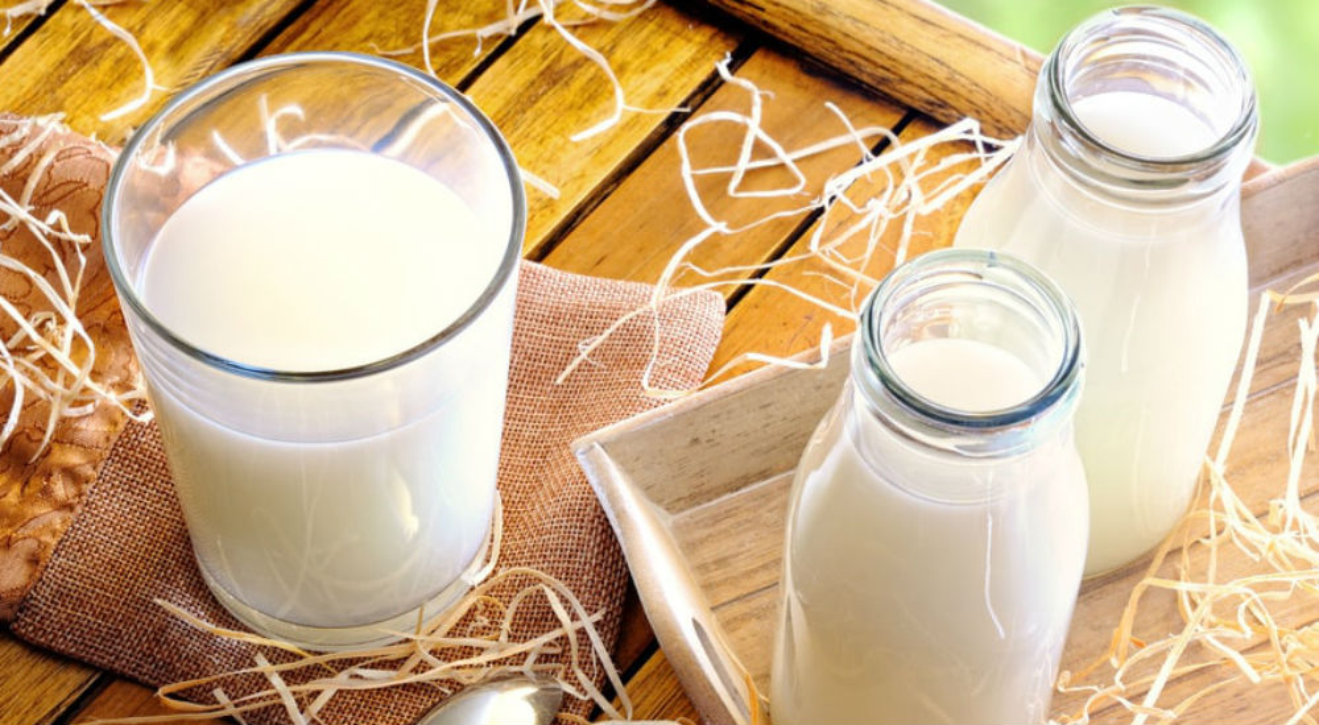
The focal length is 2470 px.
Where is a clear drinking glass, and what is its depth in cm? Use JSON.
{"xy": [339, 438], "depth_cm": 47.1}
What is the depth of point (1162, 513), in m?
0.52
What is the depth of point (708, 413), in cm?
52.5
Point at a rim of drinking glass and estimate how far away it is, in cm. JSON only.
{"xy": [338, 372], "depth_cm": 44.7}
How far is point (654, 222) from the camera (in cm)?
59.4
